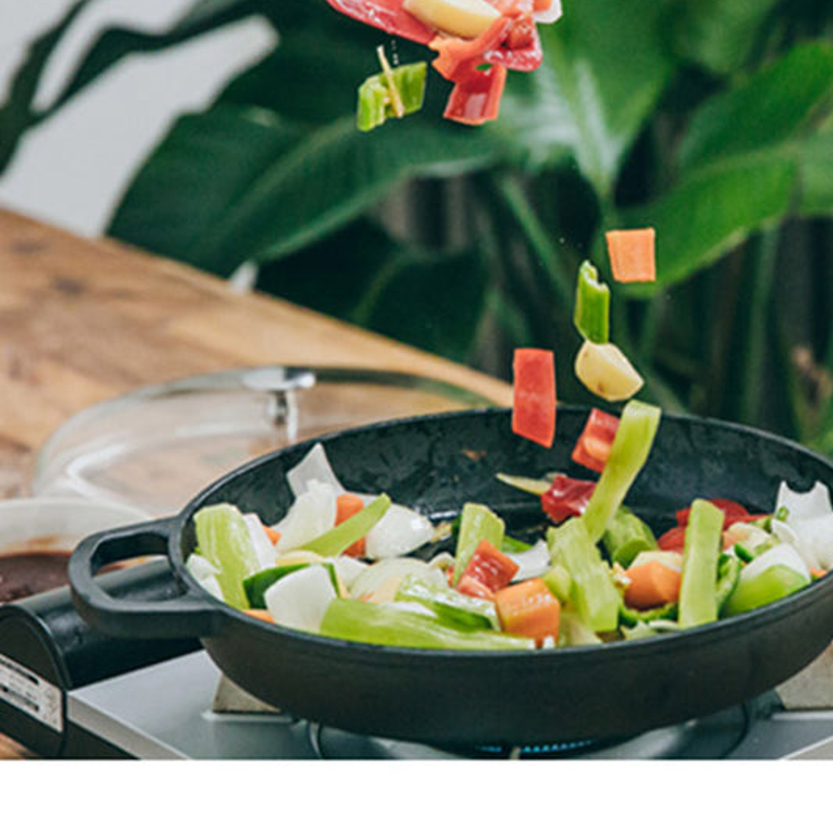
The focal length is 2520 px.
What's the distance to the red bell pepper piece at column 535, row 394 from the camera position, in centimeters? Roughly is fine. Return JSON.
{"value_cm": 98}

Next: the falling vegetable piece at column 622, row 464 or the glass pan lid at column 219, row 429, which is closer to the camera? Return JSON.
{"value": "falling vegetable piece"}

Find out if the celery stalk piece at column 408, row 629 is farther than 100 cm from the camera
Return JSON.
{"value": false}

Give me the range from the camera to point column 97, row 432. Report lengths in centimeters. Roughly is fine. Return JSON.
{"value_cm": 109}

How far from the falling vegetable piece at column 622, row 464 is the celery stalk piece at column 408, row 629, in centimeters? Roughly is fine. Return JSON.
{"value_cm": 13}

